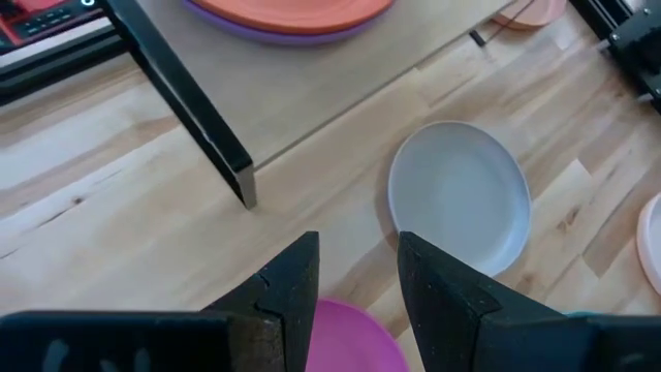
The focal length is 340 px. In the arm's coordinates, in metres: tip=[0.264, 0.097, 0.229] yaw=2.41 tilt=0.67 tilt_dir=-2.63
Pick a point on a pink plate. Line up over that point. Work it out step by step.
Pink plate: pixel (354, 346)
Going straight down, the gripper lands at: (284, 274)
Offset right in the picture ≈ 0.071 m
Offset up in the picture ≈ -0.069 m
Picture right, in the arm's axes = (cos(yaw), sin(yaw)) = (cos(2.41), sin(2.41)) = (-0.744, 0.668)
Picture up, in the arm's axes = (-sin(yaw), cos(yaw)) = (-0.668, -0.744)
Move = offset right × picture right + offset up × picture up = 0.071 × (-0.744, 0.668) + (-0.069) × (-0.668, -0.744) = (-0.007, 0.099) m
New position = tip + move = (0.264, 0.097) + (-0.007, 0.099) = (0.257, 0.196) m
Length of the move = √((-0.007)² + 0.099²) = 0.099 m
Lined up before moving (within 0.02 m)? 0.099 ≥ 0.02, so no
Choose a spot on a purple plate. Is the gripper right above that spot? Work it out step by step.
Purple plate: pixel (283, 39)
Going straight down, the gripper lands at: (284, 274)
Offset right in the picture ≈ -0.025 m
Offset up in the picture ≈ 0.134 m
Picture right, in the arm's axes = (cos(yaw), sin(yaw)) = (cos(2.41), sin(2.41)) = (-0.744, 0.668)
Picture up, in the arm's axes = (-sin(yaw), cos(yaw)) = (-0.668, -0.744)
Move = offset right × picture right + offset up × picture up = -0.025 × (-0.744, 0.668) + 0.134 × (-0.668, -0.744) = (-0.071, -0.116) m
New position = tip + move = (0.264, 0.097) + (-0.071, -0.116) = (0.193, -0.019) m
Length of the move = √((-0.071)² + (-0.116)²) = 0.136 m
Lined up (within 0.02 m)? 0.136 ≥ 0.02, so no
